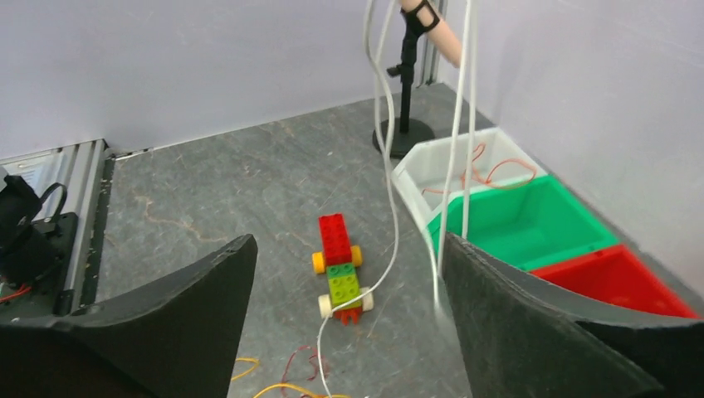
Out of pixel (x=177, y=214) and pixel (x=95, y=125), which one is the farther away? Pixel (x=95, y=125).
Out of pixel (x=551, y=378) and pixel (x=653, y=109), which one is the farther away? Pixel (x=653, y=109).
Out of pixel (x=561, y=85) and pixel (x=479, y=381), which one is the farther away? Pixel (x=561, y=85).
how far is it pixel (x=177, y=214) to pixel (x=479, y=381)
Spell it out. Fifty-five centimetres.
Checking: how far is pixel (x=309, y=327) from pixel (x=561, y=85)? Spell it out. Fifty-one centimetres.
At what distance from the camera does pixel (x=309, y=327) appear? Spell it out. Forty-two centimetres.
